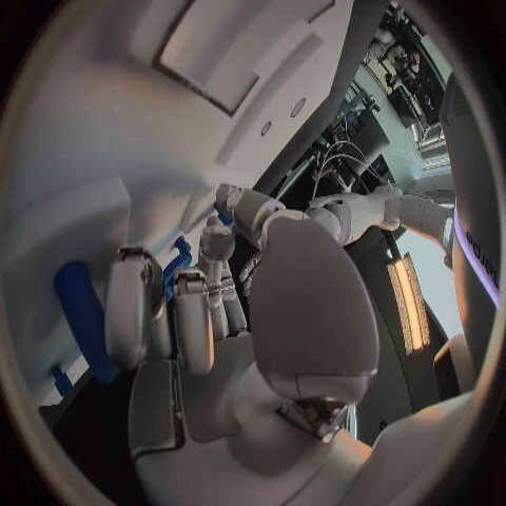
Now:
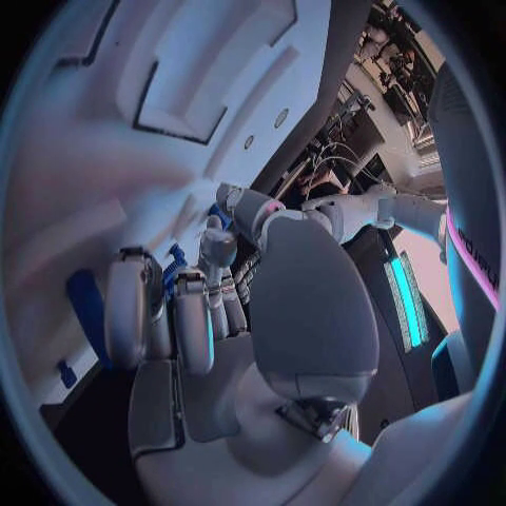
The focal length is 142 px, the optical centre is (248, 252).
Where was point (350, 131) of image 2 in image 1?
[355, 130]
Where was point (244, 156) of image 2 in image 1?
[259, 144]
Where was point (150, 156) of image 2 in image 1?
[161, 126]
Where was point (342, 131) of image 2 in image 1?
[347, 130]
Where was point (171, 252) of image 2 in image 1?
[176, 245]
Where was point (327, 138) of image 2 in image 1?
[333, 136]
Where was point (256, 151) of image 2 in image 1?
[271, 140]
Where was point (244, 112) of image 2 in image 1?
[265, 94]
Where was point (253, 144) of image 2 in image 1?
[269, 132]
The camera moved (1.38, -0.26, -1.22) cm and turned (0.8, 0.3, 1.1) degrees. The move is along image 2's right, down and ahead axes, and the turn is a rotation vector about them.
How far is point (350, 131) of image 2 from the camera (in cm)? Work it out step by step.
In image 1: (355, 130)
Lens distortion: too large to triangulate
Estimated depth ≈ 86.1 cm
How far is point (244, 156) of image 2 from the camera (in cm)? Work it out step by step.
In image 1: (259, 144)
Lens distortion: too large to triangulate
Estimated depth ≈ 14.3 cm
